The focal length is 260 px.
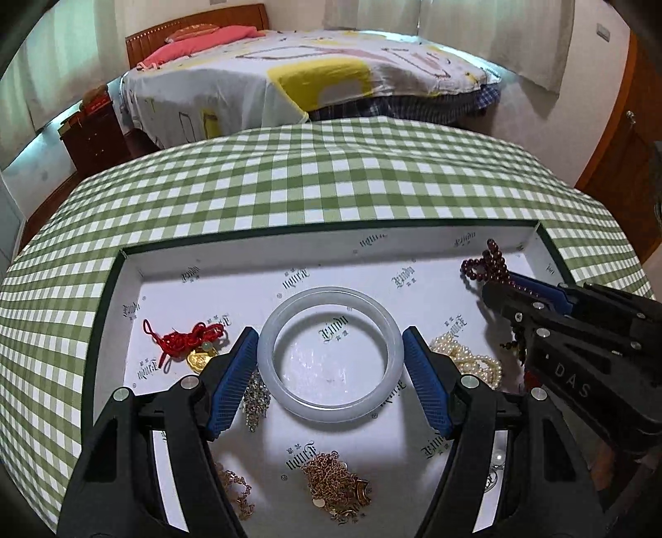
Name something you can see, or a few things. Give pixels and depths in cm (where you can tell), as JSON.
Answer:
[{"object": "gold pendant", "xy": [186, 346], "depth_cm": 12.5}, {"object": "pale bangle", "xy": [330, 355]}]

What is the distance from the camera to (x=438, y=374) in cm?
7.9

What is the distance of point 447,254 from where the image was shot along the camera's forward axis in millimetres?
176

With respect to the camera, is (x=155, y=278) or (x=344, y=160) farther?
(x=344, y=160)

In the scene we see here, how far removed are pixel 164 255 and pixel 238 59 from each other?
1.726 feet

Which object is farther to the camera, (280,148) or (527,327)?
(280,148)

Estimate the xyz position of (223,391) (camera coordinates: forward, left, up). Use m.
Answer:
(0.073, 0.036, -0.042)

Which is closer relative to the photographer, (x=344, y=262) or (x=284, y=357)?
(x=284, y=357)

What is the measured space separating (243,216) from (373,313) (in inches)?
5.35

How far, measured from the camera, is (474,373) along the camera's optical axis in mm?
116

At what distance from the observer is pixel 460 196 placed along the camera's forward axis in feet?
0.724

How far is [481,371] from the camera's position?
4.71 inches

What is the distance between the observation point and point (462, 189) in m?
0.225

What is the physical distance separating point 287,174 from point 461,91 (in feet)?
3.055

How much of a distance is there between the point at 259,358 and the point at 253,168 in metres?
0.191

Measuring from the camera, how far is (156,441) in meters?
0.096

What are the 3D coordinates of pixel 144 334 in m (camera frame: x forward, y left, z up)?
(0.135, 0.128, -0.046)

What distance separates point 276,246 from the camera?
0.501ft
